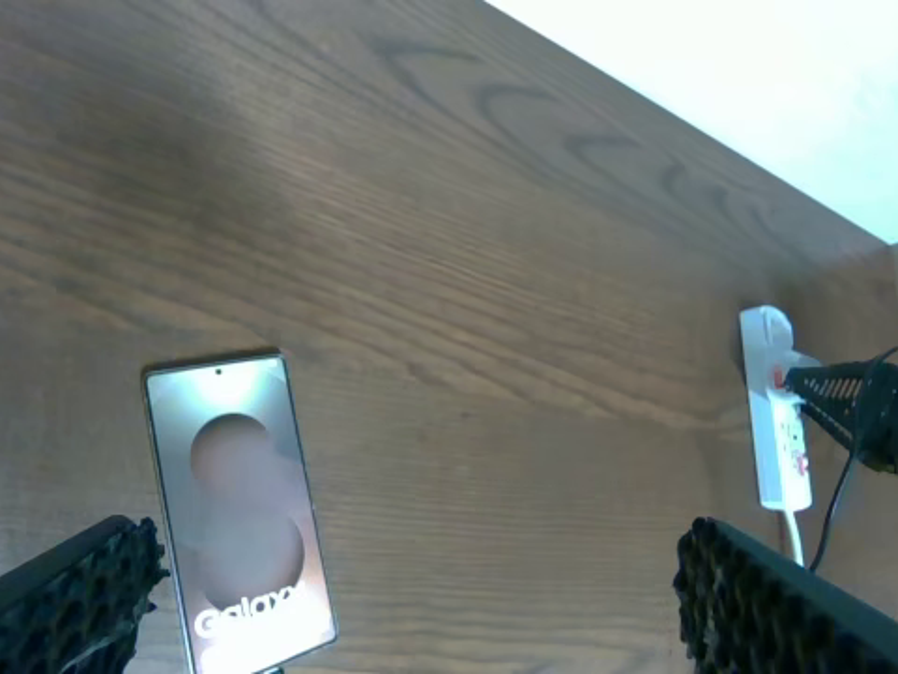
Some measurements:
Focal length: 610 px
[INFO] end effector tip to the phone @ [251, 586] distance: 10.2 inches
